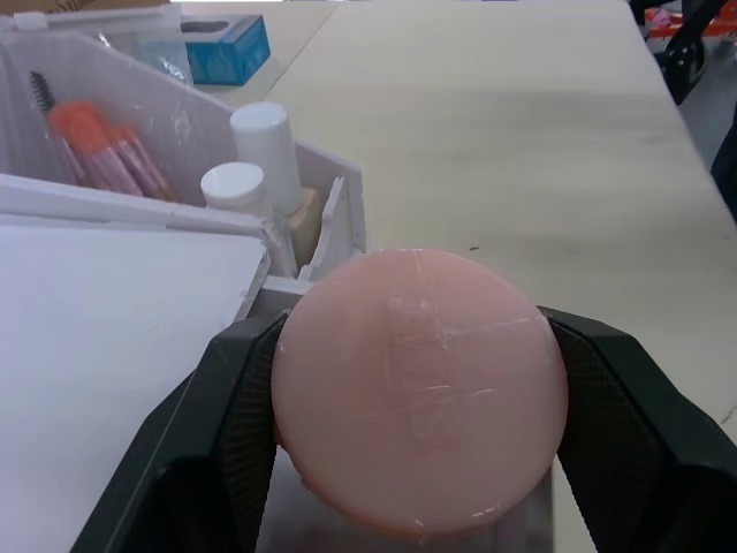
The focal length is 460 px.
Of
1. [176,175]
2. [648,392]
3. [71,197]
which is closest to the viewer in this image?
[648,392]

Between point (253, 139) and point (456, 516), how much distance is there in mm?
165

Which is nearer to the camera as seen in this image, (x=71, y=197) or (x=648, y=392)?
(x=648, y=392)

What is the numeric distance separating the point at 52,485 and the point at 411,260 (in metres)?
0.083

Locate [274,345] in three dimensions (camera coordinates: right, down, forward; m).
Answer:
(-0.018, 0.014, 0.091)

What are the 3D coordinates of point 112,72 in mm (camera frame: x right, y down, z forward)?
(-131, -105, 236)

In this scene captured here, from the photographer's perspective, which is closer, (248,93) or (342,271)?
(342,271)

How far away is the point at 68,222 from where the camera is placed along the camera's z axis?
0.489 ft

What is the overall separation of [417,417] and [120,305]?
87 millimetres

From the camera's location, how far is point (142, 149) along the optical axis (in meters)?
0.247

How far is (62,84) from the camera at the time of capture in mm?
239

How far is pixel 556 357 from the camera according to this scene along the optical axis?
8.6 centimetres

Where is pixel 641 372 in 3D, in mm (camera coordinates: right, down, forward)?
(43, 16, 69)

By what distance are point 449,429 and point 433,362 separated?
0.040ft

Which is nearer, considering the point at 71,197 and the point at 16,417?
the point at 16,417

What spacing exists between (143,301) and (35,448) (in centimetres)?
4.1

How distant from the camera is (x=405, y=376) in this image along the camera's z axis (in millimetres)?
83

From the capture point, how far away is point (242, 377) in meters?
0.073

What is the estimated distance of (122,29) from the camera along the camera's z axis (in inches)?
9.17

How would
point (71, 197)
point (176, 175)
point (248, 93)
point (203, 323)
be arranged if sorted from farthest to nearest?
point (248, 93), point (176, 175), point (71, 197), point (203, 323)

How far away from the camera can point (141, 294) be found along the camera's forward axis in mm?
124

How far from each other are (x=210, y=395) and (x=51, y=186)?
125 mm

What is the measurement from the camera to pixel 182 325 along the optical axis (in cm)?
11.2
